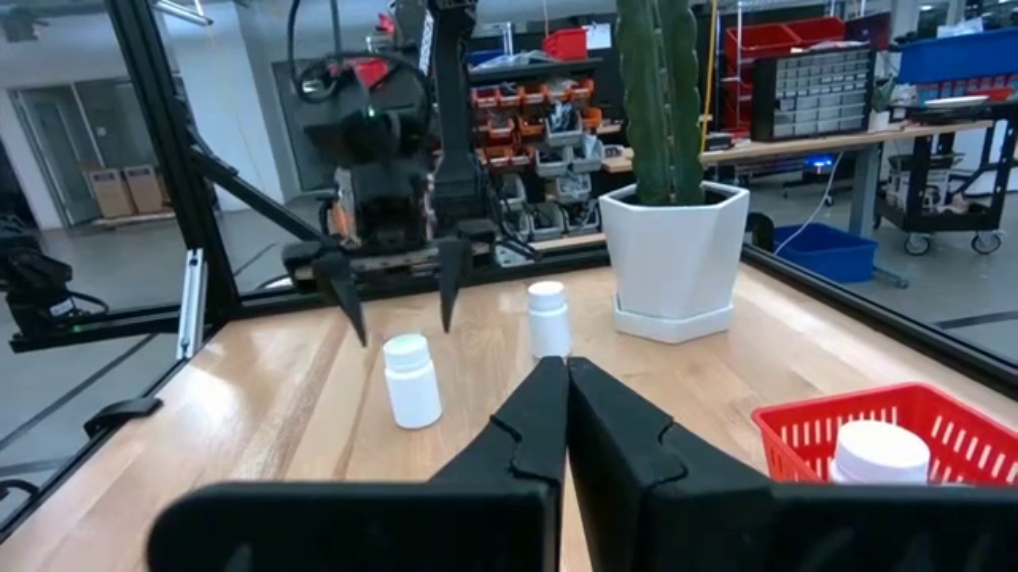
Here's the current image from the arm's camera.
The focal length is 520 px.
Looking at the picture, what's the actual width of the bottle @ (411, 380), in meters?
Maybe 0.037 meters.

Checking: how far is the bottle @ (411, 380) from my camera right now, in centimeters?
Close to 41.2 centimeters.

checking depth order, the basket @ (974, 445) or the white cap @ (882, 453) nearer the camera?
The nearer one is the white cap.

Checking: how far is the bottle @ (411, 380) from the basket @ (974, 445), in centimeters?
Close to 36.0 centimeters.

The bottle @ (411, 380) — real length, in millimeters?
It comes to about 78 millimeters.

